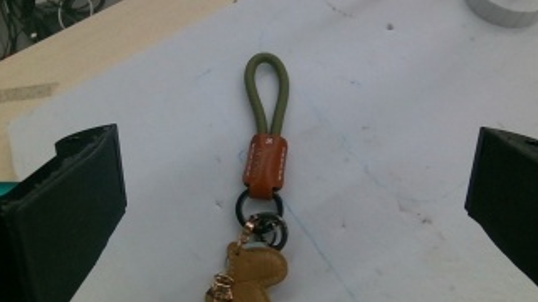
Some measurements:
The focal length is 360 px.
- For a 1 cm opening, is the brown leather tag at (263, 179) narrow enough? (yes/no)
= No.
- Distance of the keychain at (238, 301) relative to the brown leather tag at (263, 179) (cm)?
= 7
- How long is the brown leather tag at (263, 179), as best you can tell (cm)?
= 4
